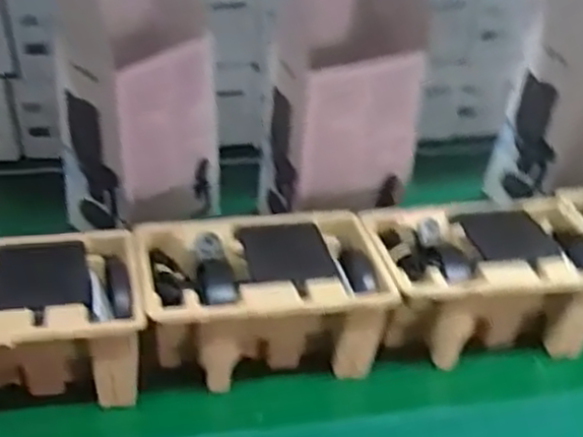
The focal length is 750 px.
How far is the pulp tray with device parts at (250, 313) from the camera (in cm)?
72.8
